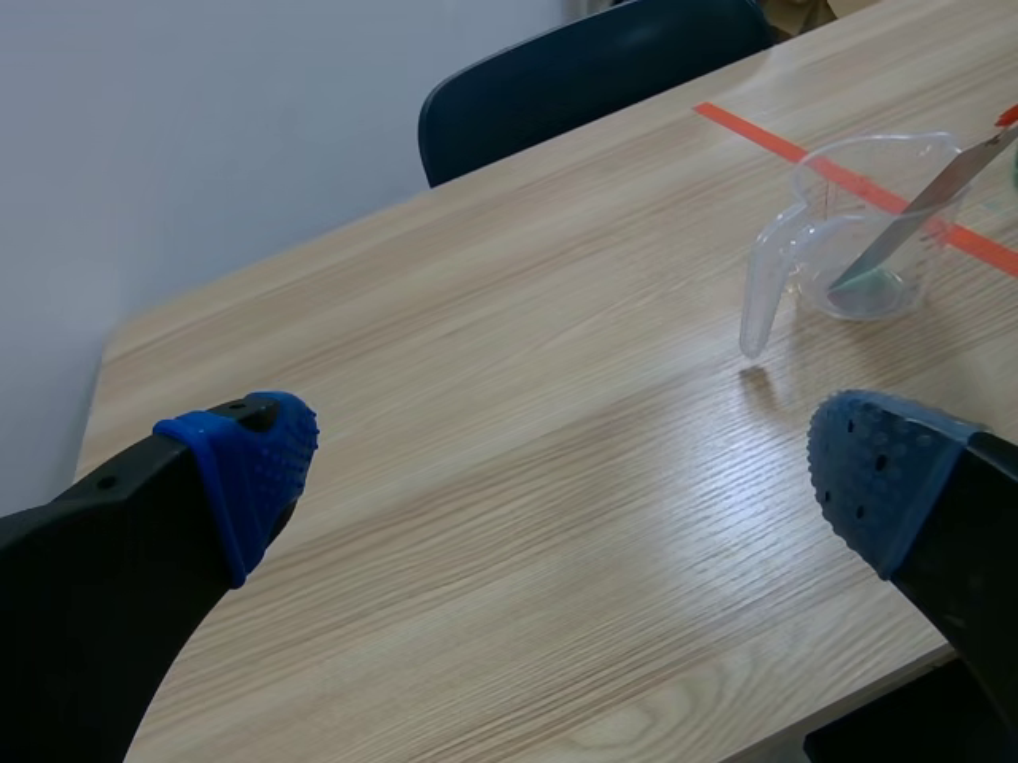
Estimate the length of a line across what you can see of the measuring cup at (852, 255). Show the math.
True size ≈ 11.2 cm
Edge pixels: (821, 148), (871, 318)
Size in pixels = √((871 − 821)² + (318 − 148)²) = 177 px
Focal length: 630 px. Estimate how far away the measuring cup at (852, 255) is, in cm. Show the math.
Distance = focal length × true size / size in pixels = 630 × 11.2 / 177 = 39.9 cm
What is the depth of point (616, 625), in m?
0.313
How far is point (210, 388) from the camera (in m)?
0.536
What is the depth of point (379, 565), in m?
0.373
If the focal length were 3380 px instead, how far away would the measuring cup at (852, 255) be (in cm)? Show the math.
Distance = focal length × true size / size in pixels = 3380 × 11.2 / 177 = 213.9 cm
